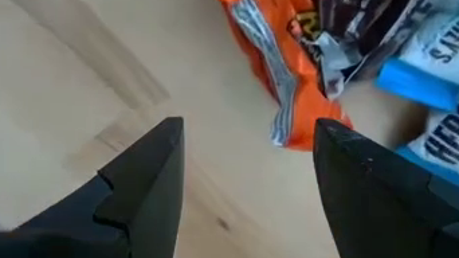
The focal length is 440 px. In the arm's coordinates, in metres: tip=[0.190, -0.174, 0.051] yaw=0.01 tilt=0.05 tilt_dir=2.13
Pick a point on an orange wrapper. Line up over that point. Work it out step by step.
Orange wrapper: at (270, 50)
Going straight down, the gripper lands at: (251, 70)
Error right in the image ≈ 0.005 m
Error up in the image ≈ 0.013 m
Image right, in the arm's axes = (cos(yaw), sin(yaw)) = (cos(0.01), sin(0.01)) = (1.000, 0.010)
Image up, in the arm's axes = (-sin(yaw), cos(yaw)) = (-0.010, 1.000)
Move = error right × image right + error up × image up = 0.005 × (1.000, 0.010) + 0.013 × (-0.010, 1.000) = (0.005, 0.013) m
Target = tip + move = (0.190, -0.174) + (0.005, 0.013) = (0.195, -0.161) m
Length of the move = √(0.005² + 0.013²) = 0.014 m
Lined up already (within 0.02 m)? 0.014 < 0.02, so yes
